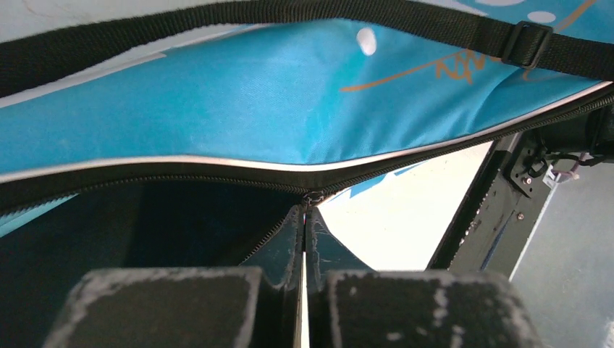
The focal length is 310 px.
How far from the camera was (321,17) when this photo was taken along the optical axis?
0.555 feet

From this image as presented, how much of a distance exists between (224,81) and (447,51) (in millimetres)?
141

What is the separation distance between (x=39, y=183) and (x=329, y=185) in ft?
0.440

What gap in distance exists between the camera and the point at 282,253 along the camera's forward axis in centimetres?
8.9

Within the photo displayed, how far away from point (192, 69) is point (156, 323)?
14.2cm

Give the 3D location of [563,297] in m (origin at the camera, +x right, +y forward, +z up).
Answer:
(0.433, 0.523, -0.208)

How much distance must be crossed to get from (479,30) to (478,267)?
0.359 meters

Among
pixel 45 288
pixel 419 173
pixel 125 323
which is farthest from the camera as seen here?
pixel 419 173

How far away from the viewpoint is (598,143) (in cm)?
37.1

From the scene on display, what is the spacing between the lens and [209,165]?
0.501 ft

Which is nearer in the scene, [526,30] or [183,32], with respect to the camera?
[183,32]

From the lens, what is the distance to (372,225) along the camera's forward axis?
35.9 centimetres

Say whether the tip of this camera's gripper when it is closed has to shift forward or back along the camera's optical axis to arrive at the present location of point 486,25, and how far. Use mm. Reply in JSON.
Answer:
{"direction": "forward", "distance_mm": 34}

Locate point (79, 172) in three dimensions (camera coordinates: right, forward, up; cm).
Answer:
(-10.3, 13.8, 0.1)

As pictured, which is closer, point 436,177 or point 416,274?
point 416,274

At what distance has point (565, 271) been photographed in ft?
1.701

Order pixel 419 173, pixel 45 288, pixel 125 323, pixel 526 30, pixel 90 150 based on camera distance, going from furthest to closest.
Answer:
pixel 419 173 → pixel 45 288 → pixel 526 30 → pixel 90 150 → pixel 125 323

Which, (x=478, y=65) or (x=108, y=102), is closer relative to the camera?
(x=108, y=102)

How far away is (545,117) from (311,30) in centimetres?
15.2

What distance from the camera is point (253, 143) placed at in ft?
0.526

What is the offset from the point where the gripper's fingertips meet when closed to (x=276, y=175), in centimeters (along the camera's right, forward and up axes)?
(-1.5, 1.4, 1.7)

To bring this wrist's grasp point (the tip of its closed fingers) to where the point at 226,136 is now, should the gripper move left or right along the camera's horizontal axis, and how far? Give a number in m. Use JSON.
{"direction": "left", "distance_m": 0.040}

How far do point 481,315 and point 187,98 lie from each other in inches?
5.88

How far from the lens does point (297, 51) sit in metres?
0.166

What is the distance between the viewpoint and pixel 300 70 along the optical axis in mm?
167

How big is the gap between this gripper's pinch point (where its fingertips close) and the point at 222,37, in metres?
0.097

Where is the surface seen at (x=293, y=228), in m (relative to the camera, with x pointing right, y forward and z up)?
(-0.005, 0.112, -0.019)
